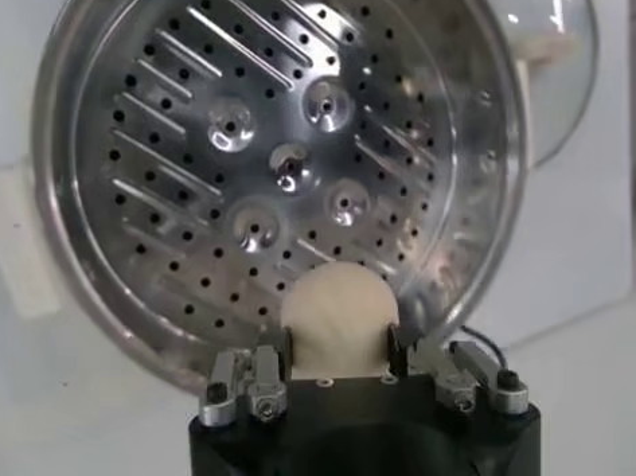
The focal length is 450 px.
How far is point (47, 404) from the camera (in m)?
0.432
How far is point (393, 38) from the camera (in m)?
0.318
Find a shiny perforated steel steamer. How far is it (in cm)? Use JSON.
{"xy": [280, 124], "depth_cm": 31.0}
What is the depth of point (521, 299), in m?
0.572
